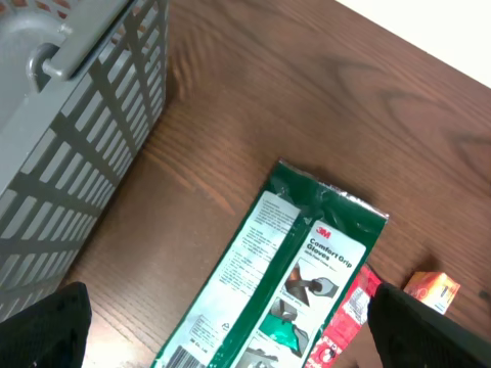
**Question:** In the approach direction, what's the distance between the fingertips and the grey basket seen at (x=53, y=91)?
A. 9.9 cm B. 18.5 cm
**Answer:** A. 9.9 cm

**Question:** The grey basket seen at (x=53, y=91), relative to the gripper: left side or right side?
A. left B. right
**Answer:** A. left

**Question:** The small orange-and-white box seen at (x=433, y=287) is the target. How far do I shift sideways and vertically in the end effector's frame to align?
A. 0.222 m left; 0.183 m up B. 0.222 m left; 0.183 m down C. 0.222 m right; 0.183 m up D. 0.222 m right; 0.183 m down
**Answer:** D. 0.222 m right; 0.183 m down

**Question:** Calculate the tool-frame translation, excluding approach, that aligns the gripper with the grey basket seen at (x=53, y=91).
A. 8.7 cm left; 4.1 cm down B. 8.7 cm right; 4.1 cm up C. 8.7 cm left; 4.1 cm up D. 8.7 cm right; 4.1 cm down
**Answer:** C. 8.7 cm left; 4.1 cm up

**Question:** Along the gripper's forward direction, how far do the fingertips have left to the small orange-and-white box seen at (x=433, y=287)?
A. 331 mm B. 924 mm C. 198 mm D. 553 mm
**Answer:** C. 198 mm

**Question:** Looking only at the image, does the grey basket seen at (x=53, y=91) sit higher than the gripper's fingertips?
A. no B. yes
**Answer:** B. yes

